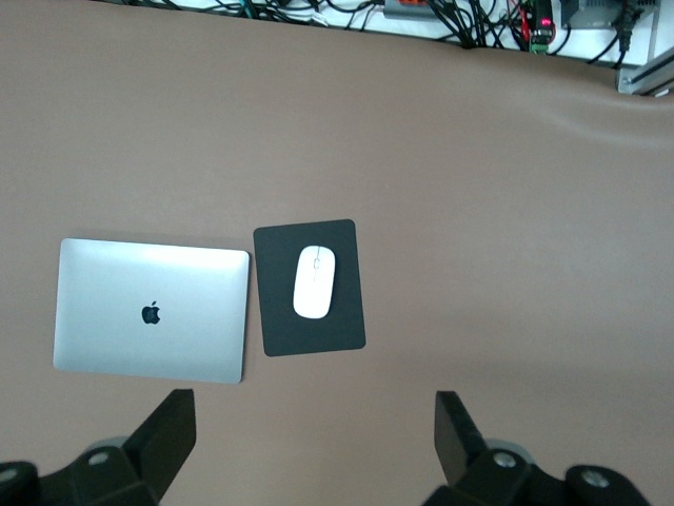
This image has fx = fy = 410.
Input: Check whether the distance from the camera to the spot at (119, 217) exceeds 100 centimeters. Answer yes or no.
Output: No
Input: How far does the spot at (122, 209) sit from the spot at (31, 313), in cm? Tell me briefly.
Output: My estimate is 22 centimeters.
Input: The spot at (611, 233) from the spot at (589, 407), distance, in cm? Tell me briefly.
Output: Straight line: 29 centimeters.
Input: From this vantage point, how far off is the spot at (31, 313), in cm? Tell me briefly.
Output: That's 65 centimeters.
Input: depth of the spot at (589, 407)
Give it in cm. Tell me briefly.
Output: Estimated at 66 centimeters.
Input: What's the depth to the spot at (513, 168), in cm? Tell me briefly.
Output: It's about 66 centimeters away.
Input: Does the spot at (122, 209) lie beyond 50 centimeters of the camera? Answer yes or no.
Output: Yes
